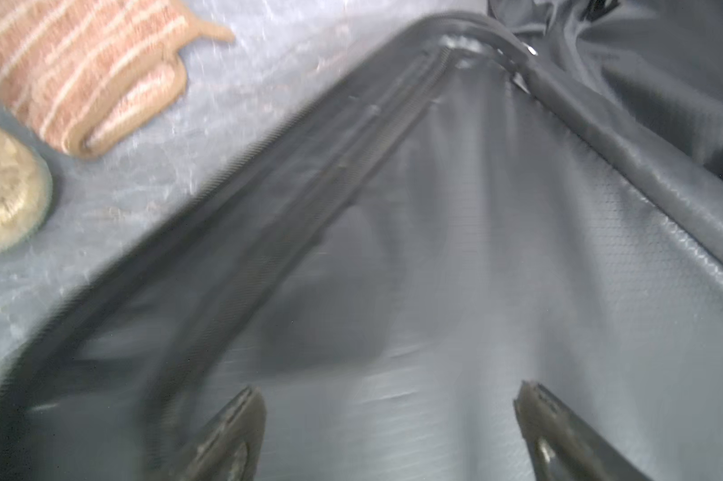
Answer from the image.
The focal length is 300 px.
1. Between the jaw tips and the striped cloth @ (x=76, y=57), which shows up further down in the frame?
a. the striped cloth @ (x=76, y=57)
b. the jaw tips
b
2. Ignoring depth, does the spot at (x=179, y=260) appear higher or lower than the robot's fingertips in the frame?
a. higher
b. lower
a
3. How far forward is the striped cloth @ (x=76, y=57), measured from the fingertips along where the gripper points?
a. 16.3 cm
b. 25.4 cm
a
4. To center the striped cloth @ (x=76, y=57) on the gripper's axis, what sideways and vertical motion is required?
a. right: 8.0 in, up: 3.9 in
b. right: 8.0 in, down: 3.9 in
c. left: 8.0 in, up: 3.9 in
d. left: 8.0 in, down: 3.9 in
c
